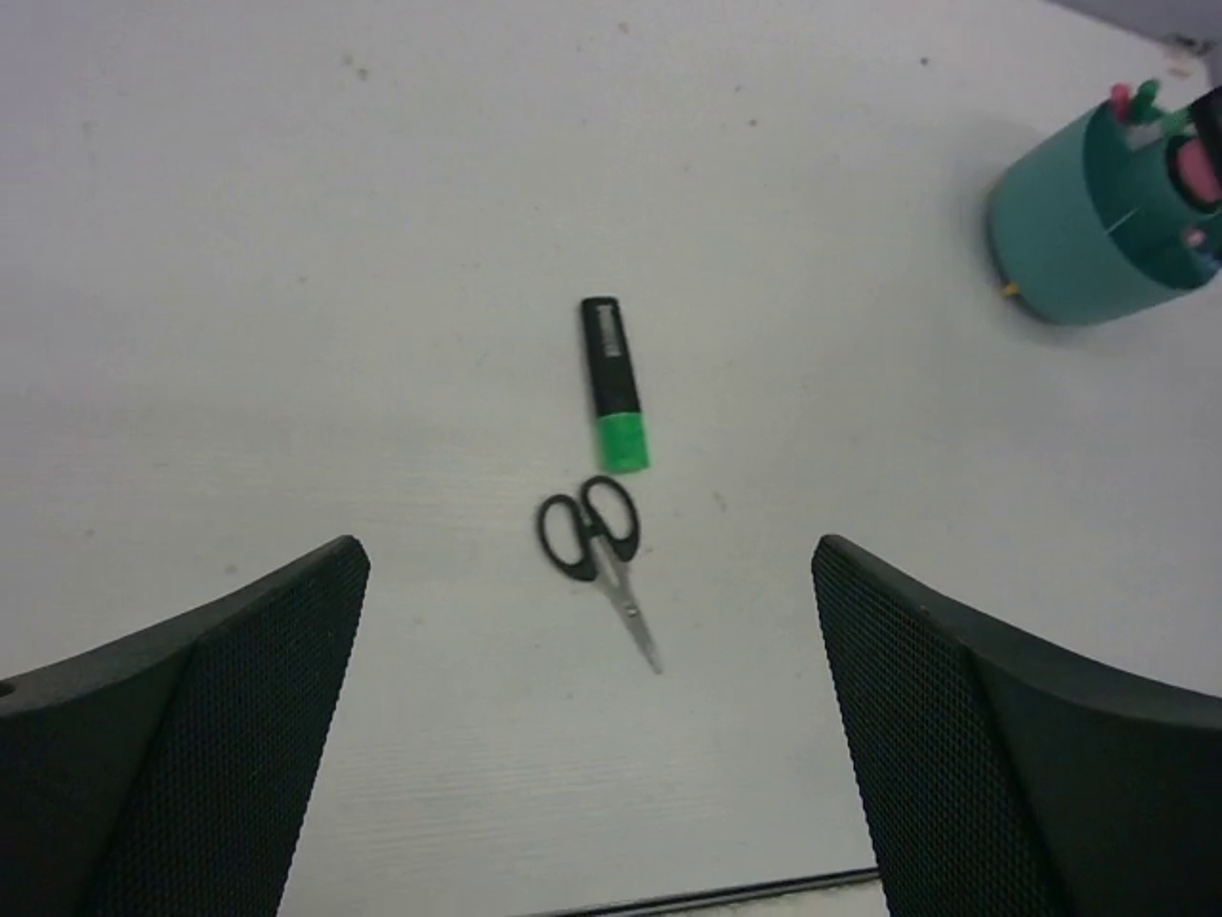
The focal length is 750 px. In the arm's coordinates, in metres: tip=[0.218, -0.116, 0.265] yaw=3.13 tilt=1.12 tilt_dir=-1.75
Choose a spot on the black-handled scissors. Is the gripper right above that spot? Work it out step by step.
Black-handled scissors: at (604, 554)
Going straight down, the gripper lands at: (429, 626)
Error right in the image ~ 0.094 m
Error up in the image ~ 0.041 m
Image right, in the arm's axes = (cos(yaw), sin(yaw)) = (cos(3.13), sin(3.13)) = (-1.000, 0.012)
Image up, in the arm's axes = (-sin(yaw), cos(yaw)) = (-0.012, -1.000)
Move = error right * image right + error up * image up = 0.094 * (-1.000, 0.012) + 0.041 * (-0.012, -1.000) = (-0.094, -0.040) m
Goal = tip + move = (0.218, -0.116) + (-0.094, -0.040) = (0.124, -0.156) m
Length of the move = sqrt((-0.094)**2 + (-0.040)**2) = 0.102 m
Lined up (within 0.02 m)? 0.102 >= 0.02, so no
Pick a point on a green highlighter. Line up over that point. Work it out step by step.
Green highlighter: at (608, 362)
Going straight down, the gripper lands at: (429, 626)
Error right in the image ~ 0.088 m
Error up in the image ~ 0.150 m
Image right, in the arm's axes = (cos(yaw), sin(yaw)) = (cos(3.13), sin(3.13)) = (-1.000, 0.012)
Image up, in the arm's axes = (-sin(yaw), cos(yaw)) = (-0.012, -1.000)
Move = error right * image right + error up * image up = 0.088 * (-1.000, 0.012) + 0.150 * (-0.012, -1.000) = (-0.090, -0.149) m
Goal = tip + move = (0.218, -0.116) + (-0.090, -0.149) = (0.128, -0.265) m
Length of the move = sqrt((-0.090)**2 + (-0.149)**2) = 0.174 m
Already lined up (within 0.02 m)? 0.174 >= 0.02, so no
